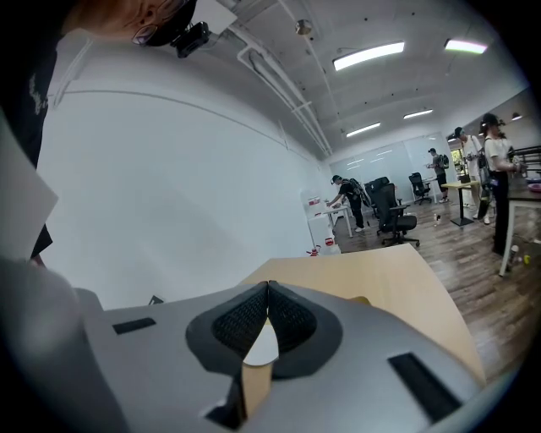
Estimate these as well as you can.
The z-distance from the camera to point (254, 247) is 0.923 m.
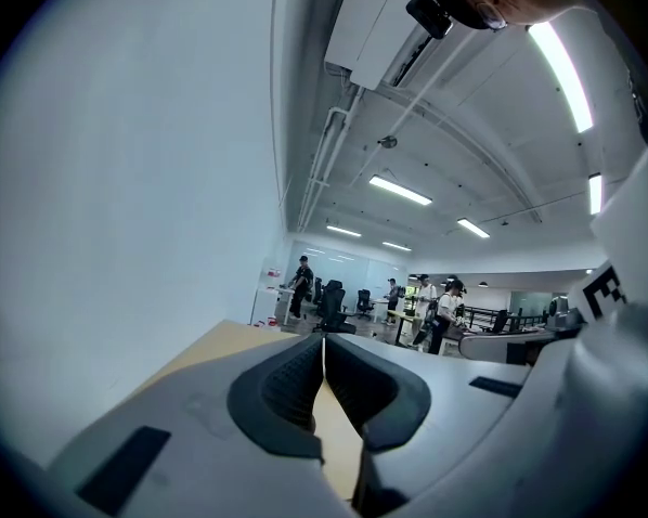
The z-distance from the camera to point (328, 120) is 1.293 m.
